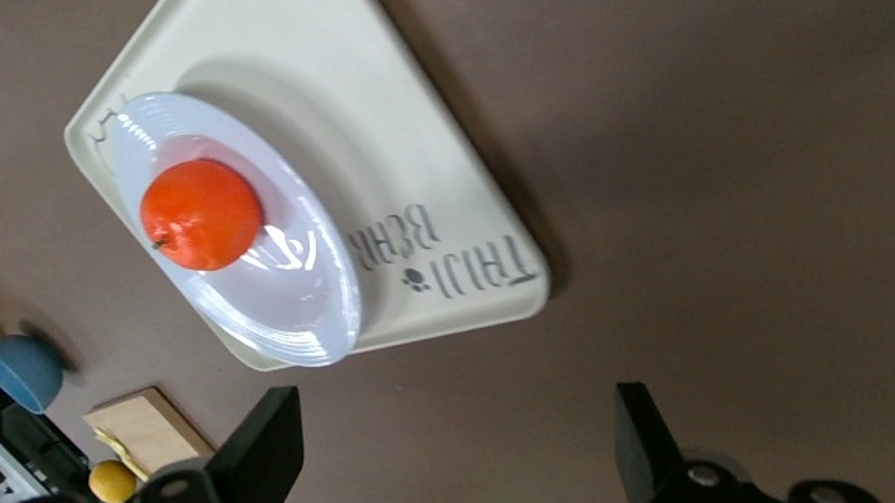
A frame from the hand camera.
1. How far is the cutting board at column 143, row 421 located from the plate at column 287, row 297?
52.1 cm
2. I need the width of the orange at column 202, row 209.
7.3 cm
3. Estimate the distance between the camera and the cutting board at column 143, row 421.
81.3 cm
